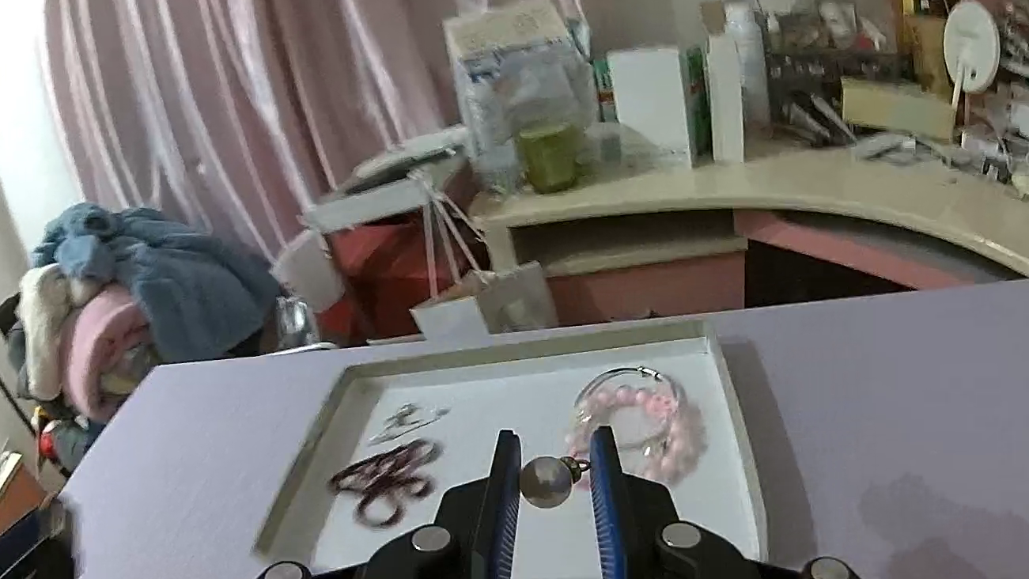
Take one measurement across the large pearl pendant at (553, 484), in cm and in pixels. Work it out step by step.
True span ≈ 1.4 cm
Endpoints: (553, 508), (555, 457)
Span in the image = √((555 - 553)² + (508 - 457)²) = 51 px
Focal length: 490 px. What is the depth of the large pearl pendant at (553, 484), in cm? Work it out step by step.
Depth = focal length × true span / span in the image = 490 × 1.4 / 51 = 13.5 cm
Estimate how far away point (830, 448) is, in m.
0.253
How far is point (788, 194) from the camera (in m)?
0.580
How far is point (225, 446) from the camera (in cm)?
37.4
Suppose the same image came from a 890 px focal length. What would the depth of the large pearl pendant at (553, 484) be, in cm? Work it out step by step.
Depth = focal length × true span / span in the image = 890 × 1.4 / 51 = 24.4 cm
